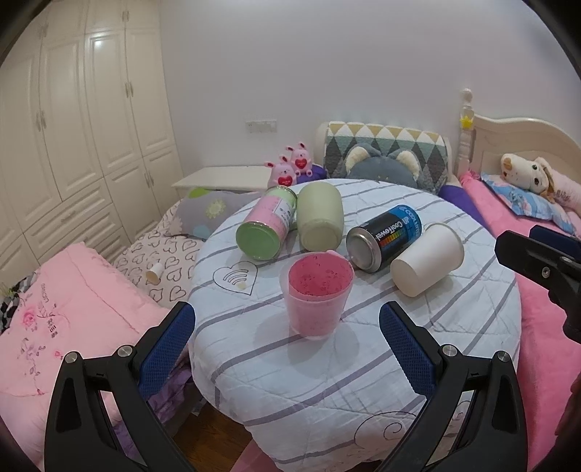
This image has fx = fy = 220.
Query: So how far away from us is the point at (x=198, y=174) in this picture, in inches?
Result: 64.5
Query: What's the z-distance of the point at (x=266, y=72) from the camera, in inches?
Result: 45.3
Query: Is the point at (x=450, y=217) nearer the camera than the point at (x=131, y=250) is? Answer yes or no.
Result: Yes
Query: Find the distance between the point at (x=200, y=240) and the camera. Report lengths in inches.
Result: 46.2
